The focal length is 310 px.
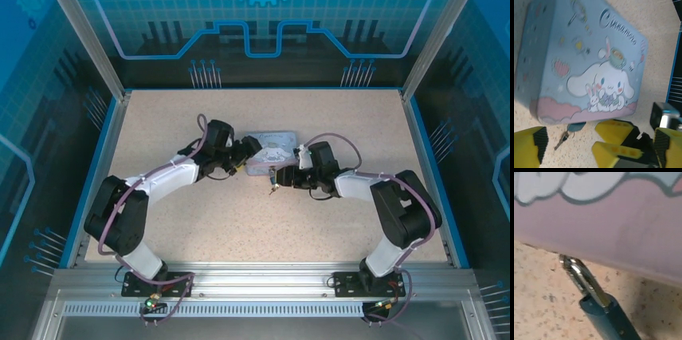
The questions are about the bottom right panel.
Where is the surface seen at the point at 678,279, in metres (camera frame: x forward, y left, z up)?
(0.047, -0.012, -0.004)

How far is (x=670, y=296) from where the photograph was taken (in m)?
0.129

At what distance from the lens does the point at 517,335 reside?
194mm

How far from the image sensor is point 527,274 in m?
0.194

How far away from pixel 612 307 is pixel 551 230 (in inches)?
2.07

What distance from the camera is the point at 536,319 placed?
0.601ft

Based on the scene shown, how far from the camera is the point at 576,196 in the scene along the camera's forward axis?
0.204ft

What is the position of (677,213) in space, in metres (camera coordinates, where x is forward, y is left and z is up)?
(0.047, -0.012, 0.006)

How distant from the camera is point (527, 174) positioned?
0.074 m

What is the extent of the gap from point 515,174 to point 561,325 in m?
0.109

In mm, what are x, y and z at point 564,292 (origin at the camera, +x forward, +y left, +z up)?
(170, 19, -20)

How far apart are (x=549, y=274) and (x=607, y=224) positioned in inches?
5.05

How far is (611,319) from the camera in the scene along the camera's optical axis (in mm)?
111

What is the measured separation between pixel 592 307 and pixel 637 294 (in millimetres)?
32

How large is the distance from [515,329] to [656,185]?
0.169m

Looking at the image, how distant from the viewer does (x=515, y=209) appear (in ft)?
0.249

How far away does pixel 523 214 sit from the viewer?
0.073 m

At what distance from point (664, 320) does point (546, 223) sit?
3.17 inches
